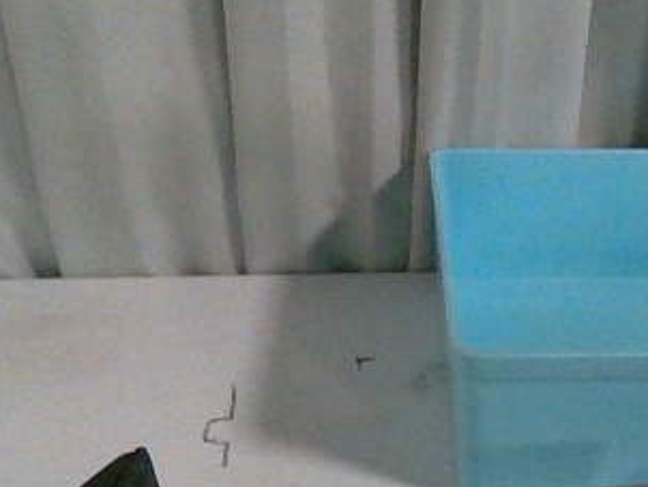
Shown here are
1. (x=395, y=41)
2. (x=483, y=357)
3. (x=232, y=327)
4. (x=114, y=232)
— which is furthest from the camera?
(x=114, y=232)

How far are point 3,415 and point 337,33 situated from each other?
1.002 ft

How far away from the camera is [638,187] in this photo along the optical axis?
58.1 centimetres

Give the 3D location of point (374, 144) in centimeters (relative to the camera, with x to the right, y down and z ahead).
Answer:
(3.5, -6.6, 58.2)

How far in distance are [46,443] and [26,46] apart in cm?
24.1

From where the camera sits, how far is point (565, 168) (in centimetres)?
57.6

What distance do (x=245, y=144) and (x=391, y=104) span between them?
0.330 feet

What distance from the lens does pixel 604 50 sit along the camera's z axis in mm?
554

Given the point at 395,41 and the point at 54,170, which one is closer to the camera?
the point at 395,41

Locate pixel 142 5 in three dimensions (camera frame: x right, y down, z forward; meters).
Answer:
(-0.108, -0.143, 0.536)

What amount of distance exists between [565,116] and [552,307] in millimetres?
132

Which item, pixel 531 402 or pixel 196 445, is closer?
pixel 531 402

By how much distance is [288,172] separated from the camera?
1.946 feet

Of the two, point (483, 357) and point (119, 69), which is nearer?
point (483, 357)

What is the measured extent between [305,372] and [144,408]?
9.9cm

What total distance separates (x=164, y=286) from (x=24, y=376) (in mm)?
122

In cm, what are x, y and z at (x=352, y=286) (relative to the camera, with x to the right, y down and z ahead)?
(2.2, 3.2, 62.4)

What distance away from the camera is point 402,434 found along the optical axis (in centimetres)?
48.4

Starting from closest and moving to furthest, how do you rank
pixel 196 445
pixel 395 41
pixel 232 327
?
pixel 196 445, pixel 395 41, pixel 232 327

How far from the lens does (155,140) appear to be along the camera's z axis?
0.586 metres

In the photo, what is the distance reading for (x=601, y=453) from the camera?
1.320ft

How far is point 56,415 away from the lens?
51.6 centimetres

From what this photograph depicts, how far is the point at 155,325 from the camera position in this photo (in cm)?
59.4
